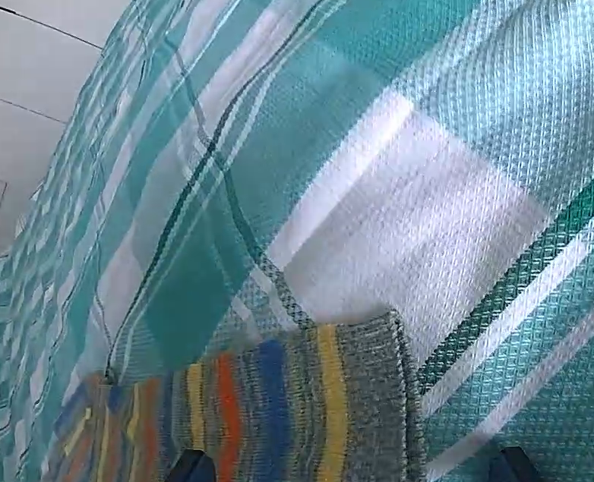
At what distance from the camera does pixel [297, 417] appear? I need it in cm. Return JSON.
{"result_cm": 13.2}
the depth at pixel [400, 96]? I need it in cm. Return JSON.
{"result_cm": 13.6}
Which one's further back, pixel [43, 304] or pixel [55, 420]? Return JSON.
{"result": "pixel [43, 304]"}
